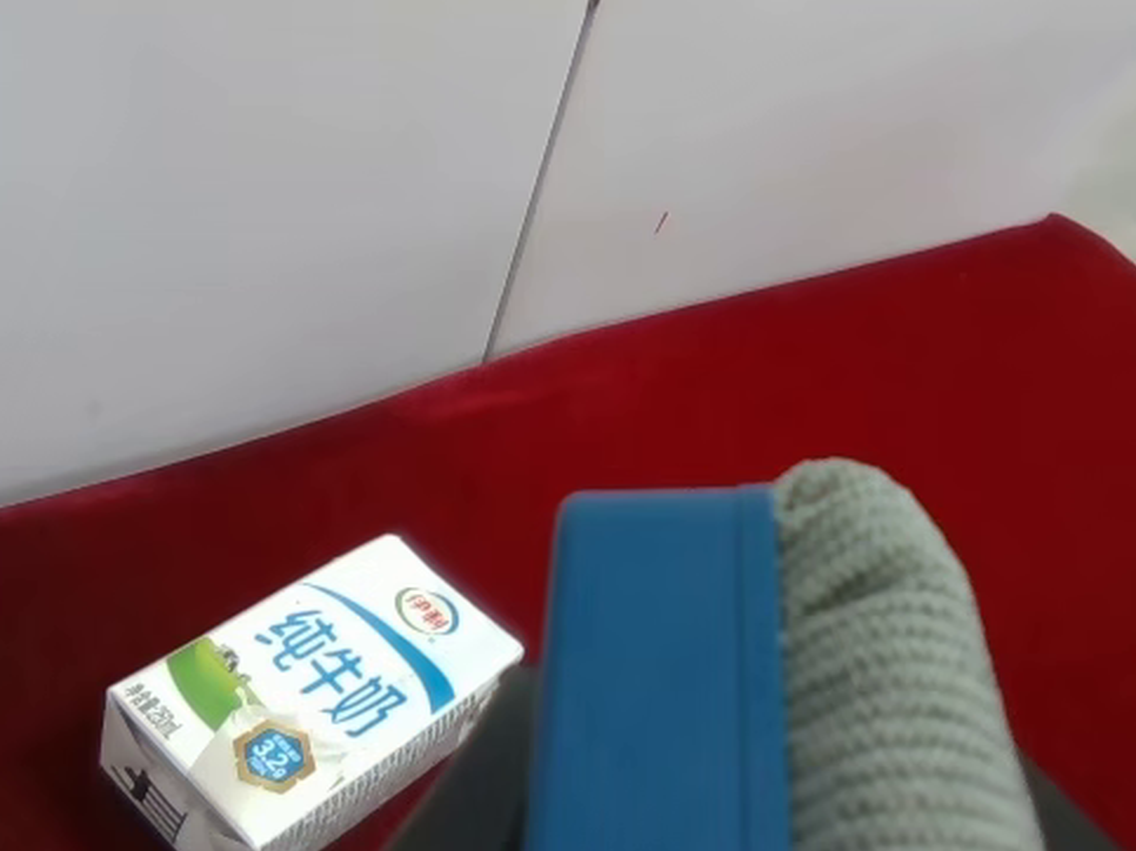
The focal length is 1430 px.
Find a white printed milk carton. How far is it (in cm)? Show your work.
Pixel: (259, 739)
Opposite edges: (150, 818), (455, 590)
Apparent size = sqrt((455 - 150)^2 + (818 - 590)^2) = 381 px
Real size ≈ 11.0 cm
Distance from the camera = focal length * real size / apparent size = 1430 * 11.0 / 381 = 41.3 cm
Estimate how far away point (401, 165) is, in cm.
50.9
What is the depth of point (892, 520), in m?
0.09
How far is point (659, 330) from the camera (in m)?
0.66
